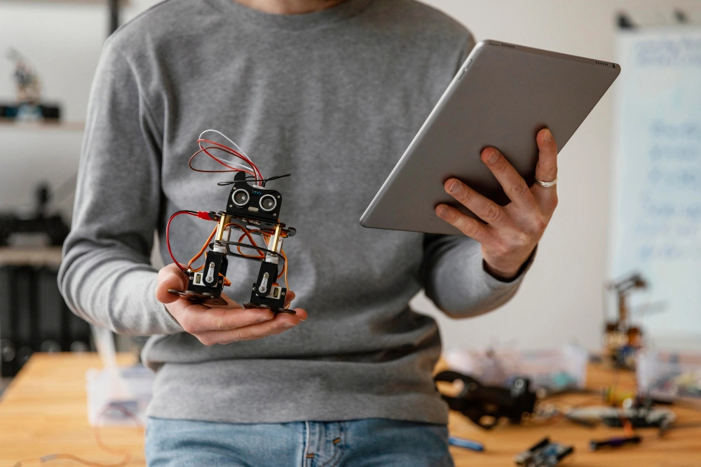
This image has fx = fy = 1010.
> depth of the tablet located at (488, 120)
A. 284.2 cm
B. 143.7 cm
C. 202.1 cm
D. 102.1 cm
D.
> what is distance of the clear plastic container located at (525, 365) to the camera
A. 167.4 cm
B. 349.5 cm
A.
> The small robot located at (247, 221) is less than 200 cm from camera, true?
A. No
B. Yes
B.
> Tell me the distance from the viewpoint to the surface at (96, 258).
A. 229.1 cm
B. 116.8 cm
B.
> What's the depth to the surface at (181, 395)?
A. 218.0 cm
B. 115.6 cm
B.
